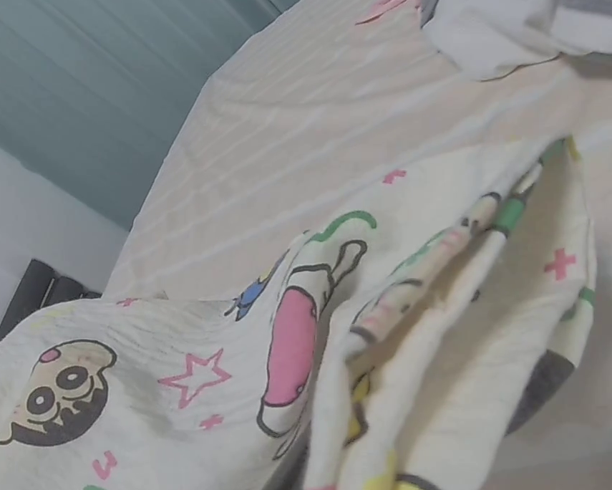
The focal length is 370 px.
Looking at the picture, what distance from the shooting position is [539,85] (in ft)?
0.744

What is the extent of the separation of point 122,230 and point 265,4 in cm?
169.6

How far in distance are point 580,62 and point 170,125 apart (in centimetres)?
184.3

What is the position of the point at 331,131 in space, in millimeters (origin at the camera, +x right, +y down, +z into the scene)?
(28, -129, 409)

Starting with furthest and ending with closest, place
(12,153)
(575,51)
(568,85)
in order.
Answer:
(12,153) → (568,85) → (575,51)

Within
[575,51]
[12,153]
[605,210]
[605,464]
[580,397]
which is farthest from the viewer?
[12,153]

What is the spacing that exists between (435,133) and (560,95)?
10.4cm

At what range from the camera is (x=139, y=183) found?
2.049 meters

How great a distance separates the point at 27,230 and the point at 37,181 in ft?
0.996

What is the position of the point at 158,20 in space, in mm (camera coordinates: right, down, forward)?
(-633, -912, 1340)

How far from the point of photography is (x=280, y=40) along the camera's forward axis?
86.7 centimetres

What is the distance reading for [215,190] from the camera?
1.883 ft

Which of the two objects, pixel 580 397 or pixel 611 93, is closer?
pixel 580 397

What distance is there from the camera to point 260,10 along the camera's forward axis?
128.4 centimetres

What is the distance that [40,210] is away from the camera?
75.94 inches

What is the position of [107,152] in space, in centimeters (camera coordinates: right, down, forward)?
(-108.8, -48.7, 187.5)

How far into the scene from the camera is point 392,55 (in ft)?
1.342

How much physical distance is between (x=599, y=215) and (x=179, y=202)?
662 mm

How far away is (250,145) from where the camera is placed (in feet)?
1.863

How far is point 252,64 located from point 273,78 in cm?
27.7

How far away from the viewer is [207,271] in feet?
1.458

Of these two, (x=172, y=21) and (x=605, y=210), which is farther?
(x=172, y=21)

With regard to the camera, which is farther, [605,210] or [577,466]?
[605,210]
